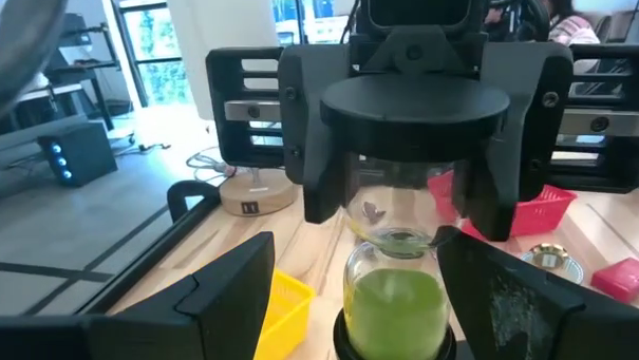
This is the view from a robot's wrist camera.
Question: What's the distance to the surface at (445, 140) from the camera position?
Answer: Roughly 7.8 cm.

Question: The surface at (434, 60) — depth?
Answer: Roughly 14.2 cm.

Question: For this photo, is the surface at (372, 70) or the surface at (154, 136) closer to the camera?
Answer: The surface at (372, 70).

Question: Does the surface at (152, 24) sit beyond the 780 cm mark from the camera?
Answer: No.

